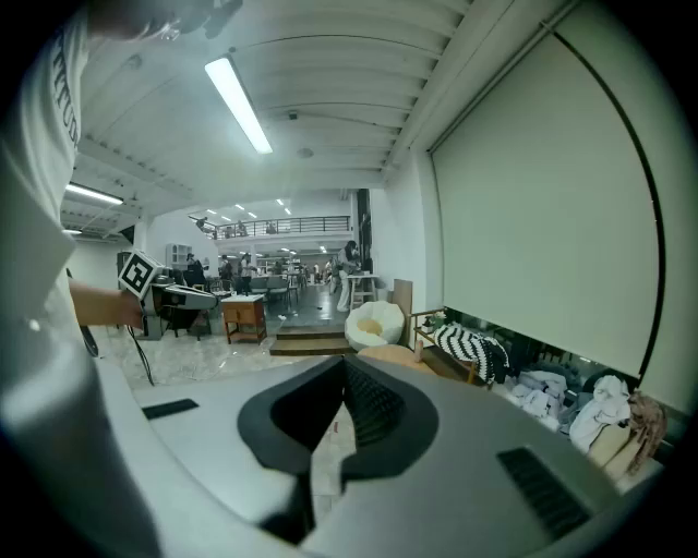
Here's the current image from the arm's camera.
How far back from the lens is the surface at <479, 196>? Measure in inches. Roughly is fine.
Roughly 43 in from the viewpoint.

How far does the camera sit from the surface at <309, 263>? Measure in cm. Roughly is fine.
Maybe 435 cm.

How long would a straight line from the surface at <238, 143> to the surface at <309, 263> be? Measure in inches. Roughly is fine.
About 122 in.

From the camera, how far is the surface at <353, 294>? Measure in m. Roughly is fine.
3.04 m or so.

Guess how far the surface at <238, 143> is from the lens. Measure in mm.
1700 mm or so.

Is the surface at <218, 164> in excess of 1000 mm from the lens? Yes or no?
yes

